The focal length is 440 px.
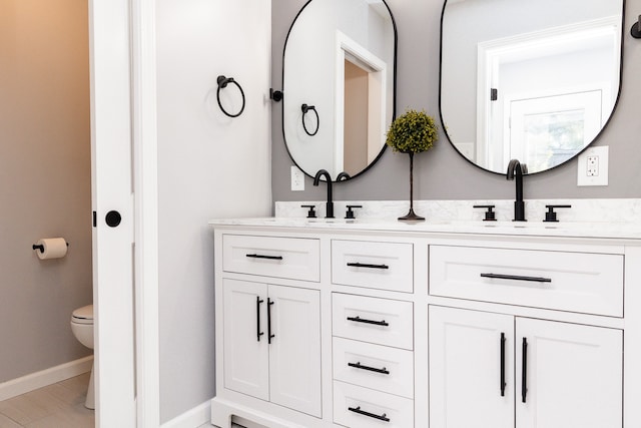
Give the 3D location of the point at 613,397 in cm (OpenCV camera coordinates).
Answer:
(74, 47, 111)

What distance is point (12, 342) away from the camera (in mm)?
2219

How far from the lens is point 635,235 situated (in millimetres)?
1056

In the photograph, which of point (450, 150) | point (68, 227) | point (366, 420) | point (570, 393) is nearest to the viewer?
point (570, 393)

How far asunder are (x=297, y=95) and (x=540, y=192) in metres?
1.22

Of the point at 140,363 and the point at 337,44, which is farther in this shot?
the point at 337,44

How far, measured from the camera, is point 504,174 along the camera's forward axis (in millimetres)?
1679

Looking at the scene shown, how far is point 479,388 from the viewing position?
1288 mm

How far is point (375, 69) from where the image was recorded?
1.96 m

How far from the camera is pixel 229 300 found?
73.2 inches

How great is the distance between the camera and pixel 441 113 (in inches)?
71.2

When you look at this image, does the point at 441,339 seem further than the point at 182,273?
No

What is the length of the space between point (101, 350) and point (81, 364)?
1167mm

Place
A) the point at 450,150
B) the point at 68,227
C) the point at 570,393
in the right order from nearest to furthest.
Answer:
1. the point at 570,393
2. the point at 450,150
3. the point at 68,227

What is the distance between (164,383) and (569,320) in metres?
1.47

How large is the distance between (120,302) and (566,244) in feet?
4.93

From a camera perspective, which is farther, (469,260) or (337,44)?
(337,44)

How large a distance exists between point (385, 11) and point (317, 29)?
36cm

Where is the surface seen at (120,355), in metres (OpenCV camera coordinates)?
(-0.75, 0.53, 1.63)

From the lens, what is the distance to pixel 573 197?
1560mm

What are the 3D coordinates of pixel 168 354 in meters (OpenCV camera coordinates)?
(-0.62, 0.57, 1.77)

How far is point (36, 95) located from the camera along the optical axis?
2324 millimetres

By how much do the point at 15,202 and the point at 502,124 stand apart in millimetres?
2362
